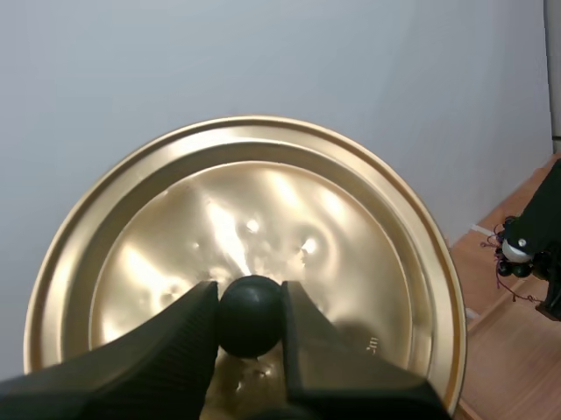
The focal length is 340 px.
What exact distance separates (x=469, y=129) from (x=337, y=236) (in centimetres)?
55.5

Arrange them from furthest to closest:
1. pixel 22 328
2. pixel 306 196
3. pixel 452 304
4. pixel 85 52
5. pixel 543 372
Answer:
1. pixel 543 372
2. pixel 22 328
3. pixel 85 52
4. pixel 306 196
5. pixel 452 304

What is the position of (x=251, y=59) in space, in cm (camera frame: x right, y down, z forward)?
(-4.1, -17.4, 39.2)

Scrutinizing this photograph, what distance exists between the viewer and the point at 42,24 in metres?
0.30

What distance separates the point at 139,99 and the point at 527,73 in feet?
2.15

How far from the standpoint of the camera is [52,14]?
30.2cm

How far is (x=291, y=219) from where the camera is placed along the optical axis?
0.15 metres

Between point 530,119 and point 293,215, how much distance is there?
71.5cm

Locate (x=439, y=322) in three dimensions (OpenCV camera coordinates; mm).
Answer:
(60, 44, 132)

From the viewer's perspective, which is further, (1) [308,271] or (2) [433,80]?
(2) [433,80]

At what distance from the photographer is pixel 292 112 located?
0.44 m

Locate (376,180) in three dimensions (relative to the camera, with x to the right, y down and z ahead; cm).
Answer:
(3.8, -1.2, 14.6)

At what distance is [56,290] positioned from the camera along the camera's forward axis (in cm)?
13.6

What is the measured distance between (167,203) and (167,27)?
273 mm

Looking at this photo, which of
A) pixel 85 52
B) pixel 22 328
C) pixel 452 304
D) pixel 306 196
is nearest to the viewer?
pixel 452 304

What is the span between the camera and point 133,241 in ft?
0.49

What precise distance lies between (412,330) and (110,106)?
0.35 m

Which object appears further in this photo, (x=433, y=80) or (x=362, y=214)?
(x=433, y=80)

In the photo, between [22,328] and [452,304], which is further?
[22,328]

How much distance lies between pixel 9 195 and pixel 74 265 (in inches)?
10.80

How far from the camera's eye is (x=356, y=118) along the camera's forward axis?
48.2 centimetres

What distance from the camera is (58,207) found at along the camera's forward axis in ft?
1.17

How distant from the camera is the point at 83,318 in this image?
5.51 inches
